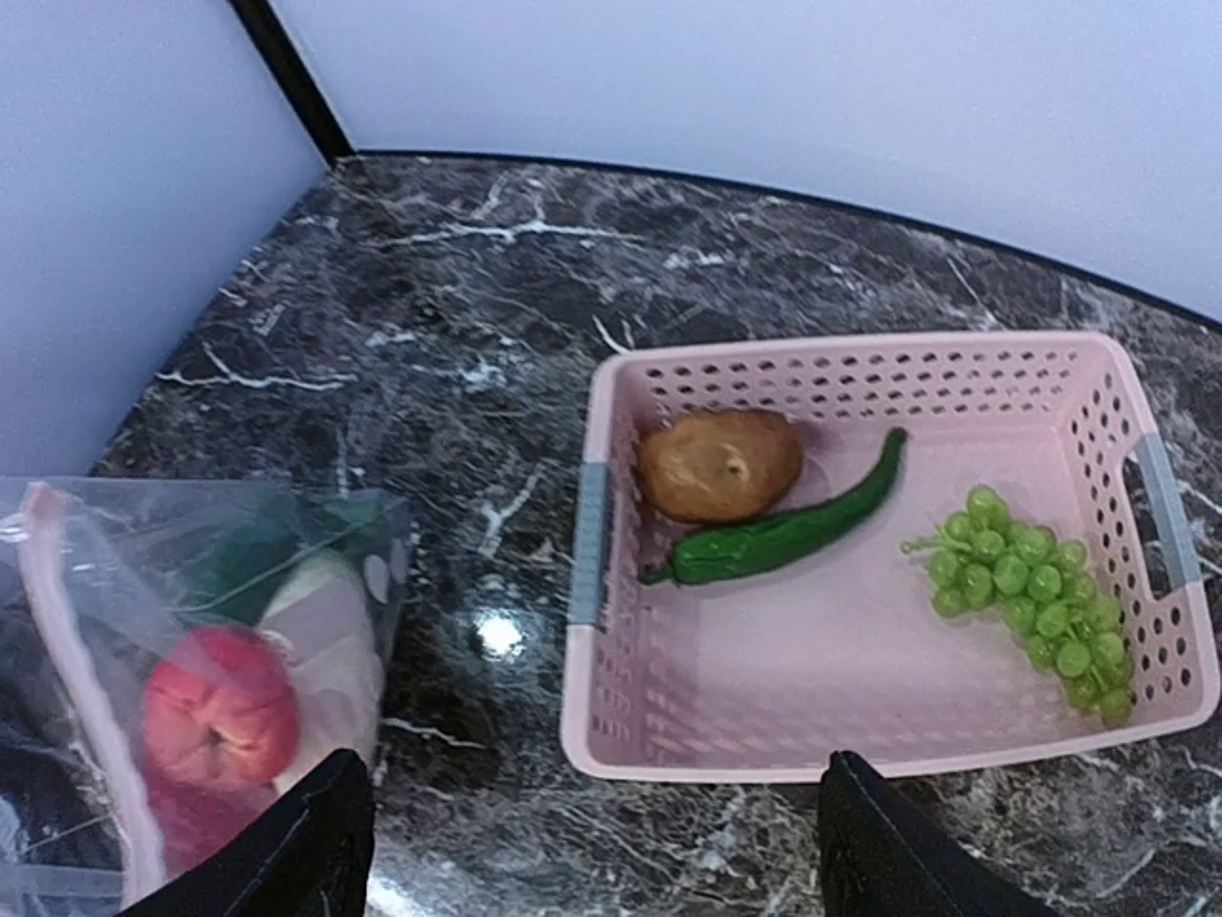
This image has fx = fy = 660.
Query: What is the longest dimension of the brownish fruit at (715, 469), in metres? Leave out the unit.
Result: 0.087
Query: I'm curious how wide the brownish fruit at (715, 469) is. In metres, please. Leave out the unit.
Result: 0.058
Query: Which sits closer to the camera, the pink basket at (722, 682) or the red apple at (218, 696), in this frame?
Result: red apple
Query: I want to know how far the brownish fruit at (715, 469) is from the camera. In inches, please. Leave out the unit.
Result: 12.8
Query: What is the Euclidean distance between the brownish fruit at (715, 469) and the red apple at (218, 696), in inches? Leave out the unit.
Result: 9.8
